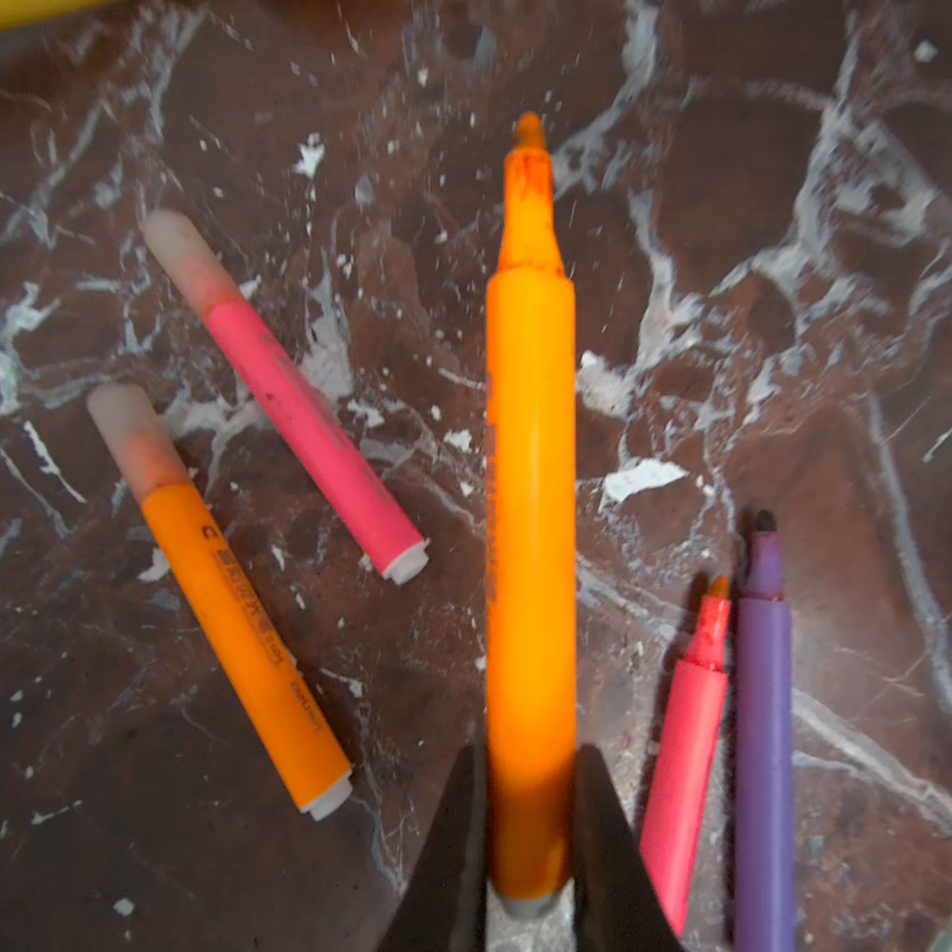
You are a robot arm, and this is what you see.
Prompt: In this picture, how far from the camera is the orange pen at <280, 705>?
A: 683 millimetres B: 319 millimetres C: 149 millimetres D: 1465 millimetres
Response: C

Prompt: From this vantage point, how far off is the purple marker pen at <761, 666>?
A: 157 millimetres B: 461 millimetres C: 269 millimetres
Response: A

Prompt: Roughly how long would you say the orange pen at <280, 705> is?
A: 135 millimetres B: 64 millimetres C: 284 millimetres
Response: A

Prompt: Distance, the red-pink marker pen at <375, 520> to the purple marker pen at <761, 666>?
A: 252 millimetres B: 120 millimetres
Response: B

Prompt: Looking at this picture, how long is the translucent pinkish-tan pen cap at <137, 438>?
A: 35 millimetres B: 263 millimetres C: 69 millimetres D: 135 millimetres
Response: A

